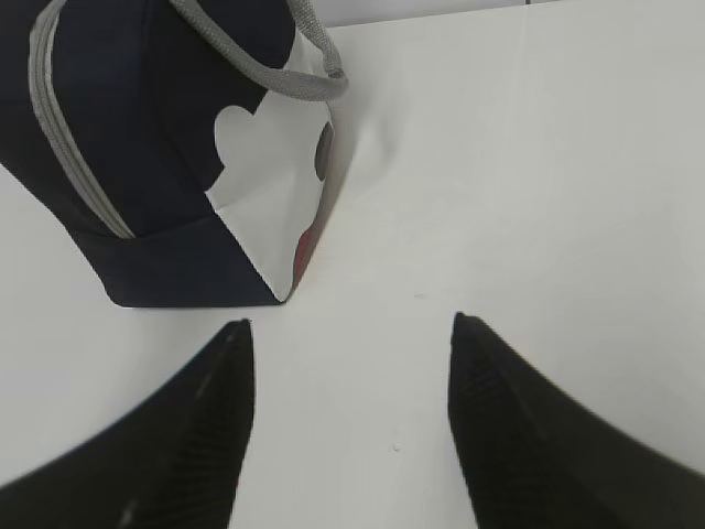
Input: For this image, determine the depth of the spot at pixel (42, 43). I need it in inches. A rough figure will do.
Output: 11
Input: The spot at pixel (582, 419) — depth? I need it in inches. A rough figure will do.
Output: 3
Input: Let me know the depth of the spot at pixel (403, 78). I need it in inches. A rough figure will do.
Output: 20
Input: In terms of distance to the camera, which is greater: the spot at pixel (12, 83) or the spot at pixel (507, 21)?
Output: spot at pixel (507, 21)
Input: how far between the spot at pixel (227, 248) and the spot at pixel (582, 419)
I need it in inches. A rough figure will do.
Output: 11
